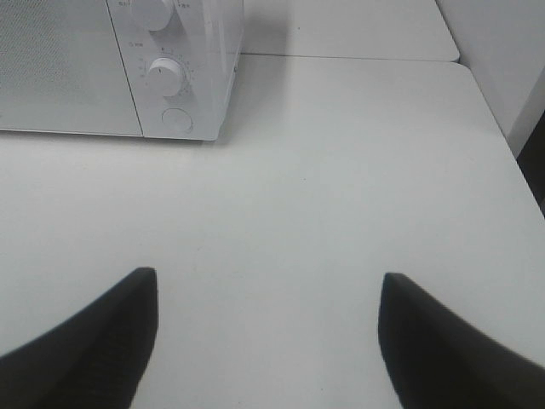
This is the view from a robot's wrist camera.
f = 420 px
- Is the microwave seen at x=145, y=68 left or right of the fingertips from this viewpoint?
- Left
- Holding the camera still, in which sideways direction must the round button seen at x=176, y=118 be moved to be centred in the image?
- Right
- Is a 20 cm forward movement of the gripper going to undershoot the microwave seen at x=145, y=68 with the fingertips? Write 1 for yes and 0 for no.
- 1
